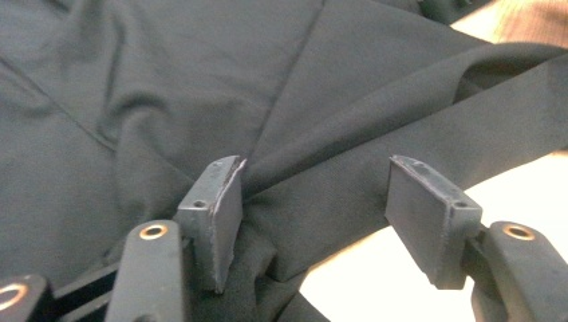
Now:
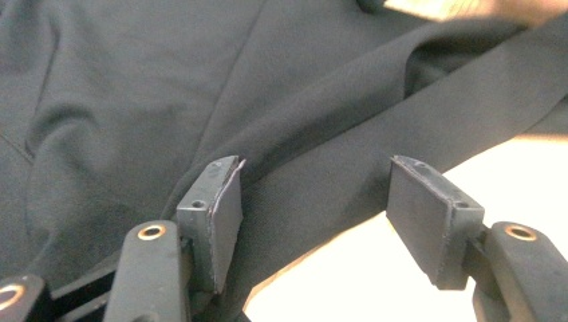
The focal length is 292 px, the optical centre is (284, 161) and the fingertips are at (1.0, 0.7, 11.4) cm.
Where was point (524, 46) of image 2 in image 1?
[566, 67]
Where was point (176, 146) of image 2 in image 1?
[237, 138]
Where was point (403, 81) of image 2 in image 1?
[455, 95]
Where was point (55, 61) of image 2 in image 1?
[121, 53]
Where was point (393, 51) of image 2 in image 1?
[449, 66]
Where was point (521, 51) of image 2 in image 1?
[560, 72]
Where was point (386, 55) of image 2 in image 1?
[443, 69]
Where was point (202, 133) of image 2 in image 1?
[262, 127]
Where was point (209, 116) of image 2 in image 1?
[268, 113]
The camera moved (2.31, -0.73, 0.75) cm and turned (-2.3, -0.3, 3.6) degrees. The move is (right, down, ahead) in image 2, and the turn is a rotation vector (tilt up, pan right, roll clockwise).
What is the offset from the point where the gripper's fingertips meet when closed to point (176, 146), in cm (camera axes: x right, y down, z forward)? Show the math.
Match in image 1: (237, 138)
Lens distortion: small
Corrected for the turn = (237, 138) rotated by (2.3, 0.3, -3.6) degrees = (237, 129)
Disparity in x = 237 - 176 = 61 px
Pixels from centre = 237 - 284 = -47 px
Depth = (focal length * move right - pixels from centre * move ahead) / disparity = (292 * 2.31 - (-47) * 0.75) / 61 = (674.52 - (-35.25)) / 61 = 709.77 / 61 = 11.6 cm
Right of the camera = (x - centre x) * depth / focal length = (176 - 284) * 11.6 / 292 = -4.3 cm
Down from the camera = (y - centre y) * depth / focal length = (146 - 161) * 11.6 / 292 = -0.6 cm
From the fingertips = (right, down, depth) - fingertips = (-4.3, -0.6, 11.6) - (1.0, 0.7, 11.4) = (-5.3, -1.3, 0.2) cm
Between the fingers? no
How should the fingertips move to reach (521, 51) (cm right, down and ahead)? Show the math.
Match in image 1: (560, 72)
Lens distortion: small
Corrected for the turn = (560, 72) rotated by (2.3, 0.3, -3.6) degrees = (560, 41)
Disparity in x = 560 - 521 = 39 px
Pixels from centre = 560 - 284 = 276 px
Depth = (focal length * move right - pixels from centre * move ahead) / disparity = (292 * 2.31 - 276 * 0.75) / 39 = (674.52 - 207) / 39 = 467.52 / 39 = 12.0 cm
Right of the camera ~ 9.9 cm
Down from the camera ~ -4.6 cm
From the fingertips = (right, down, depth) - fingertips = (9.9, -4.6, 12.0) - (1.0, 0.7, 11.4) = (8.9, -5.3, 0.6) cm
Between the fingers? no
